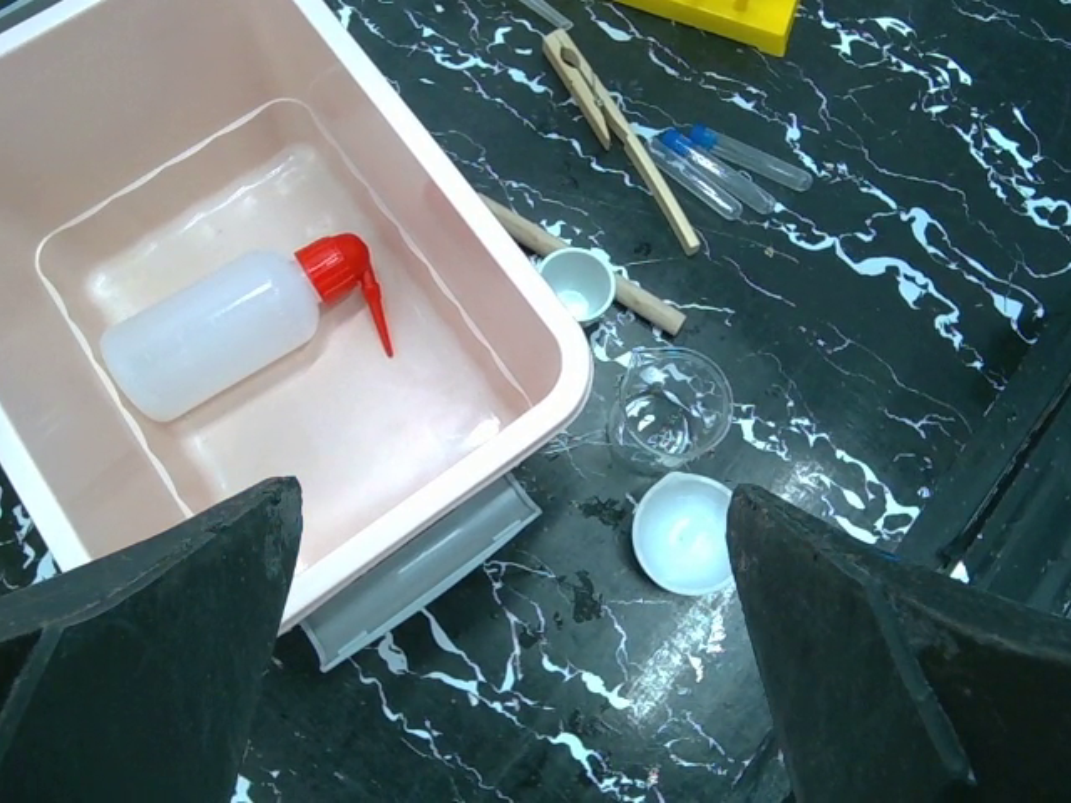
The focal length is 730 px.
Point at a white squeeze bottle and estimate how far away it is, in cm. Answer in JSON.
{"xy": [203, 332], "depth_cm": 38.4}
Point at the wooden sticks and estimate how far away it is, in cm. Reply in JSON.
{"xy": [630, 143], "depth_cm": 46.0}
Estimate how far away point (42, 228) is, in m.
0.398
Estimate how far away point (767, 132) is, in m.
0.477
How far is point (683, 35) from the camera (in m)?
0.494
